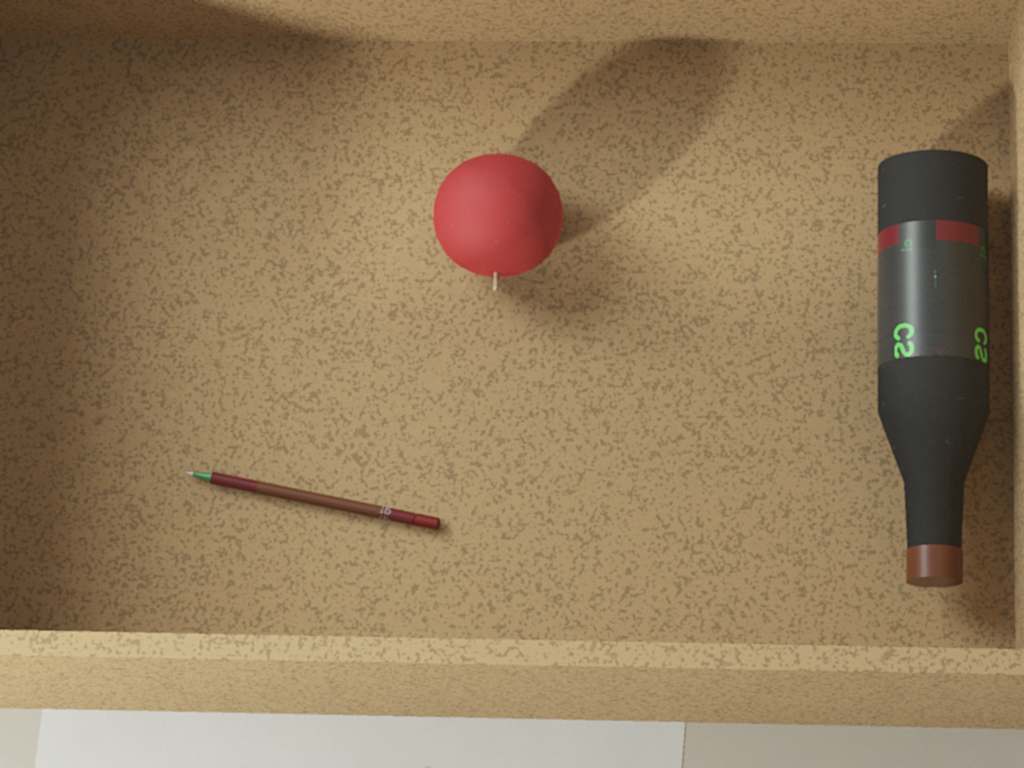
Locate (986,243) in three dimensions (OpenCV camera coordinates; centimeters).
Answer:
(25.6, -7.6, 165.8)

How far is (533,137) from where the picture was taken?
5.689ft

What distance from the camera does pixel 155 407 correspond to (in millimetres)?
1707

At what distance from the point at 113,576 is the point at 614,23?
1.359 ft

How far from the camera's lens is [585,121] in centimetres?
173.5

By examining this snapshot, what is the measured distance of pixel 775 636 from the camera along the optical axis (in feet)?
5.417

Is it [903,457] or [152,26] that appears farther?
[152,26]

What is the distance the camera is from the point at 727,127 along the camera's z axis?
1.728 metres

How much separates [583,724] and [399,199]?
315 millimetres

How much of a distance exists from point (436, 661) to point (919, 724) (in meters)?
0.291

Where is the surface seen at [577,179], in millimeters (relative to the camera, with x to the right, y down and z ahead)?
(37, -115, 1726)

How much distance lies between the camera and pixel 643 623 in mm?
1658

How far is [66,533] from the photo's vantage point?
1.692 m

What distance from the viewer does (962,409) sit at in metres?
1.621

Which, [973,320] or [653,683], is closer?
[653,683]

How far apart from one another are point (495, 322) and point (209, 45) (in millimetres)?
236

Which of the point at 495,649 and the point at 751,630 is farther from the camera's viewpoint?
the point at 751,630

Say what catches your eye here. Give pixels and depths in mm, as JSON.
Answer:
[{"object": "bottle", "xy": [933, 343], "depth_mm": 1626}]
